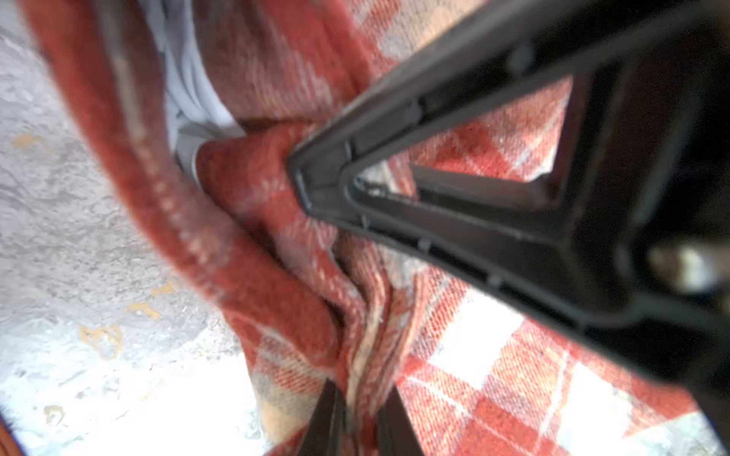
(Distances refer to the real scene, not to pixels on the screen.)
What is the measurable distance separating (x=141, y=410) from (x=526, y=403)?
0.584ft

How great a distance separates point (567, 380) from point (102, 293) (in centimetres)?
21.8

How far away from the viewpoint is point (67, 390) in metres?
0.102

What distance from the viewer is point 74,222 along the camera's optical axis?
0.097 metres

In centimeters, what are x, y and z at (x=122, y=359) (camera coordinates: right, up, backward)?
(-9.8, -5.0, -10.6)

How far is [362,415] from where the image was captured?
0.071 meters

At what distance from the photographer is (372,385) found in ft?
0.241

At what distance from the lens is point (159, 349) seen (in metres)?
0.109

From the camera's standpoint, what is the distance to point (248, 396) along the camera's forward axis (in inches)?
4.72

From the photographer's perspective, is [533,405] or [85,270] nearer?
[85,270]

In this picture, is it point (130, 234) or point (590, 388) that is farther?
point (590, 388)

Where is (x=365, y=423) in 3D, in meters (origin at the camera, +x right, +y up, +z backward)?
(0.002, -0.050, -0.071)

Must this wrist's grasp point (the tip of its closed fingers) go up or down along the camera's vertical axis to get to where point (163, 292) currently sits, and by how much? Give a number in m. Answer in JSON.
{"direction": "up", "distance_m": 0.027}

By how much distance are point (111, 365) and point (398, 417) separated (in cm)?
11.9

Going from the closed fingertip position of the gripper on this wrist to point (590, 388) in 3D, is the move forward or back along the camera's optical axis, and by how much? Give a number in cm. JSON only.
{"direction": "forward", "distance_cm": 4.0}

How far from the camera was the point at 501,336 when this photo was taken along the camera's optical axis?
0.127 metres

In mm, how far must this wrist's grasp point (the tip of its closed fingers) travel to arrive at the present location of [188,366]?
77

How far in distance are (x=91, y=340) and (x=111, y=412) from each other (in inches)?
1.21

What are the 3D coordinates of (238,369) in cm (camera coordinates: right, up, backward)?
(-5.5, -5.9, -11.8)

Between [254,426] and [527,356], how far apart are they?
138mm

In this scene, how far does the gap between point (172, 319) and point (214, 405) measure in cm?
4.2

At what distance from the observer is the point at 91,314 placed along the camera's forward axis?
101 millimetres

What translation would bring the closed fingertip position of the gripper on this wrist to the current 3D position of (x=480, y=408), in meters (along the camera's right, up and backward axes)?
(0.058, -0.029, -0.028)

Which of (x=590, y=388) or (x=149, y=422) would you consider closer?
(x=149, y=422)

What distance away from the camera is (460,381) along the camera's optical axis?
0.122 m
